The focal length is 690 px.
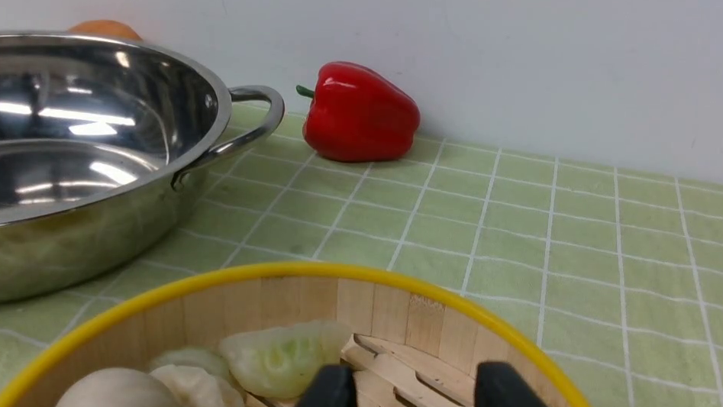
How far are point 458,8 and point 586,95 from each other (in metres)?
0.121

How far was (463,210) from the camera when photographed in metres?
0.499

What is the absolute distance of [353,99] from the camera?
0.522 metres

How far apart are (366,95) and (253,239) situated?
14.7 cm

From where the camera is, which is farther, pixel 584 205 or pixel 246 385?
pixel 584 205

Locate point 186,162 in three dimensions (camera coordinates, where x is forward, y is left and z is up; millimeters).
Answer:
(382, 94, 22)

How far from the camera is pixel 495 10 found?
0.527 metres

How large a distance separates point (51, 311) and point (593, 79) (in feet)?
1.341

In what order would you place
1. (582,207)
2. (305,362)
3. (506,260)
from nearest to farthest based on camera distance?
(305,362) → (506,260) → (582,207)

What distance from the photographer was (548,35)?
526 mm

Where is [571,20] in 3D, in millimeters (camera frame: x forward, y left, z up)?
(515, -156, 135)

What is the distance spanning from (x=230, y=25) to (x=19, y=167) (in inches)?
8.03

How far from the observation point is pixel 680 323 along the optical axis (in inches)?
15.32

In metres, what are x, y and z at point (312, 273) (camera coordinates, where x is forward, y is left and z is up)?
(0.339, 0.024, -0.034)

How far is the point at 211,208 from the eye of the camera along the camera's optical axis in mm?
481

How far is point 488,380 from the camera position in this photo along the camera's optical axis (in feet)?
0.346

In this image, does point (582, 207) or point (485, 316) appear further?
point (582, 207)

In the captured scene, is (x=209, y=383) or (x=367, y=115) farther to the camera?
(x=367, y=115)

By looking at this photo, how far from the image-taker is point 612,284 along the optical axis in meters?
0.421

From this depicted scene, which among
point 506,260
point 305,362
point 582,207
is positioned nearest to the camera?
point 305,362

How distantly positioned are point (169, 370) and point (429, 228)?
0.774 ft

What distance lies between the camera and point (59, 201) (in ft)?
1.586

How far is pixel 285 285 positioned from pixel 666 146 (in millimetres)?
360
